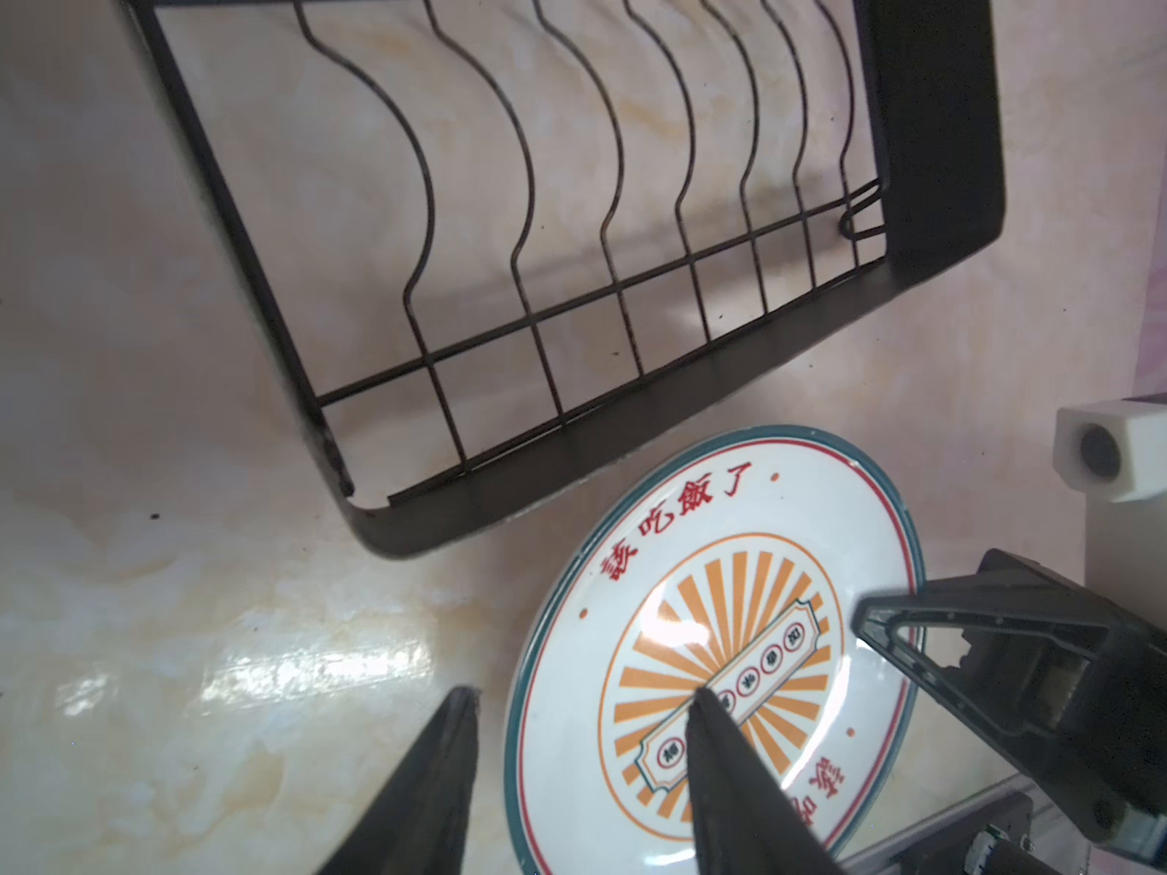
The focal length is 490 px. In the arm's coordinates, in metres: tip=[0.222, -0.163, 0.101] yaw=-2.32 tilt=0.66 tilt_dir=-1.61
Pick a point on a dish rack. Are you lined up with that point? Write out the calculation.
Dish rack: at (929, 114)
Spot straight below the gripper: (450, 574)
Offset right in the image ~ 0.205 m
Offset up in the image ~ 0.177 m
Image right, in the arm's axes = (cos(yaw), sin(yaw)) = (cos(-2.32), sin(-2.32)) = (-0.681, -0.732)
Image up, in the arm's axes = (-sin(yaw), cos(yaw)) = (0.732, -0.681)
Move = offset right * image right + offset up * image up = 0.205 * (-0.681, -0.732) + 0.177 * (0.732, -0.681) = (-0.010, -0.271) m
Target = tip + move = (0.222, -0.163) + (-0.010, -0.271) = (0.212, -0.434) m
Length of the move = sqrt((-0.010)**2 + (-0.271)**2) = 0.271 m
Lined up (within 0.02 m)? 0.271 >= 0.02, so no
